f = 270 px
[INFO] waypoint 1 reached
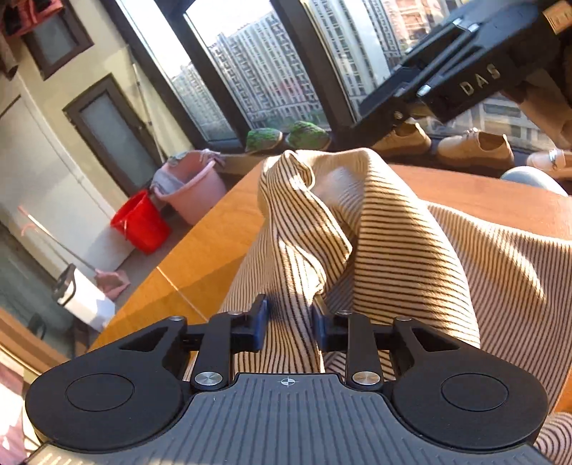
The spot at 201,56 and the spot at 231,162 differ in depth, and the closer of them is the spot at 201,56.
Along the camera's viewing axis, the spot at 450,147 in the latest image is 66.8 cm out.
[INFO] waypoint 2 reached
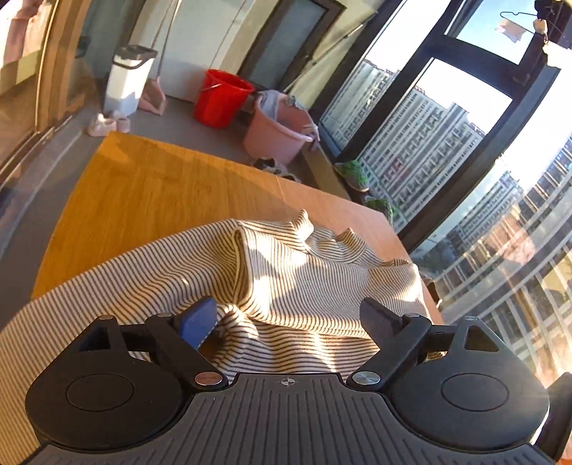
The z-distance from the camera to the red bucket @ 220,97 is 147.7 cm.
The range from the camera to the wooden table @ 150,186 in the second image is 26.7 cm.
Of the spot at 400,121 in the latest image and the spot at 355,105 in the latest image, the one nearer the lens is the spot at 400,121 in the latest image.
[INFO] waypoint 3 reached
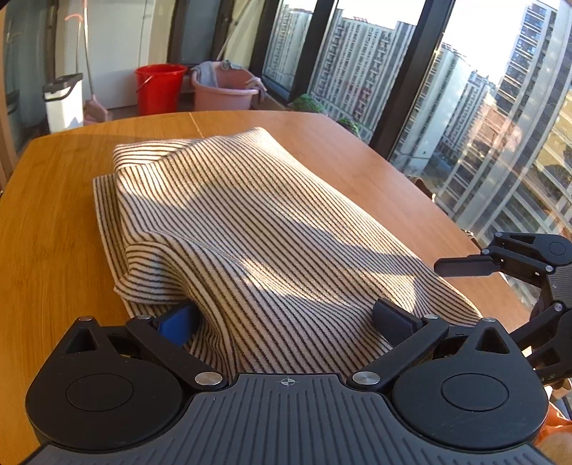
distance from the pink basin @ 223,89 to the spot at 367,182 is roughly 130.7 cm
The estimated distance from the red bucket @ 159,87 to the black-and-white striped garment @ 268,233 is 167.6 cm.
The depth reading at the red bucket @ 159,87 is 133.6 cm.
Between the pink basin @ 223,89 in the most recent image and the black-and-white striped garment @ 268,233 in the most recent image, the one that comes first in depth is the black-and-white striped garment.
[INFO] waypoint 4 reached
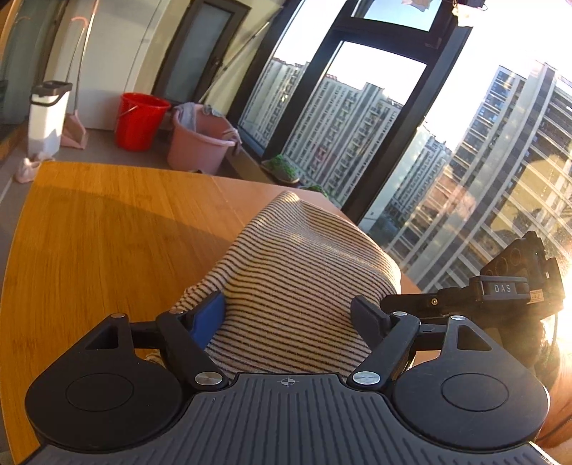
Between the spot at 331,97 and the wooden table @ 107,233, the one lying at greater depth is the spot at 331,97.
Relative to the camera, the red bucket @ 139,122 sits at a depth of 135.9 cm.
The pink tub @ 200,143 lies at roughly 142.2 cm from the camera.
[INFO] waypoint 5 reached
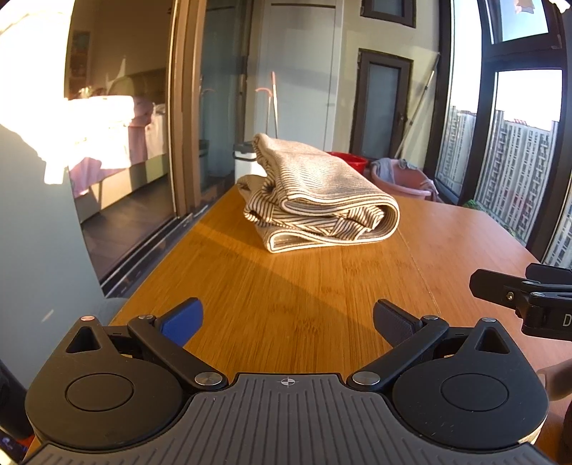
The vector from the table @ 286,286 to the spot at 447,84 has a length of 224.4 cm.
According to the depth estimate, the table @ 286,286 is 24.3 cm from the camera.
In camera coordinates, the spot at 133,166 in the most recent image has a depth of 161.9 cm.
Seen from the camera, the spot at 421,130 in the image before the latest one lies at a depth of 94.6 cm.
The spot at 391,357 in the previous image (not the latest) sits 6.9 cm from the camera.
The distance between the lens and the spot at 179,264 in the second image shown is 20.4 cm.
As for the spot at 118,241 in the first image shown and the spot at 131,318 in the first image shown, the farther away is the spot at 118,241 in the first image shown.
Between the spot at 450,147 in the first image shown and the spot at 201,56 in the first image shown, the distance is 126.5 cm.
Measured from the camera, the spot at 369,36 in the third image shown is 92.8 cm away.
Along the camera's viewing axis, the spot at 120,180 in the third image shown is 17.0 cm out.
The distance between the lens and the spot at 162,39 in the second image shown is 122.6 cm.
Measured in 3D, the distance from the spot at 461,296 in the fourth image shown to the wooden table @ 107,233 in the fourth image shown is 29.9 cm.
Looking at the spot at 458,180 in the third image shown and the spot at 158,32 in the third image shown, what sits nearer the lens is the spot at 458,180 in the third image shown.
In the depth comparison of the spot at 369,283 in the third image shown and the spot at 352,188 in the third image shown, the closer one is the spot at 369,283 in the third image shown.
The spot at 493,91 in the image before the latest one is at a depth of 69.9 cm.
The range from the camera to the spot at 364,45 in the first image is 68.5 cm.
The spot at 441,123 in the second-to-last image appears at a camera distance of 89.0 cm.
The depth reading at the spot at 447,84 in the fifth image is 158.1 cm.
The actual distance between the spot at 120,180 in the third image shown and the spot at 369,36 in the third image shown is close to 126.9 cm.
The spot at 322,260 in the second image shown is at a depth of 27.6 cm.
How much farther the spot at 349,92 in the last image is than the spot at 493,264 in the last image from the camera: 156.6 cm.
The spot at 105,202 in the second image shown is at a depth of 21.9 cm.
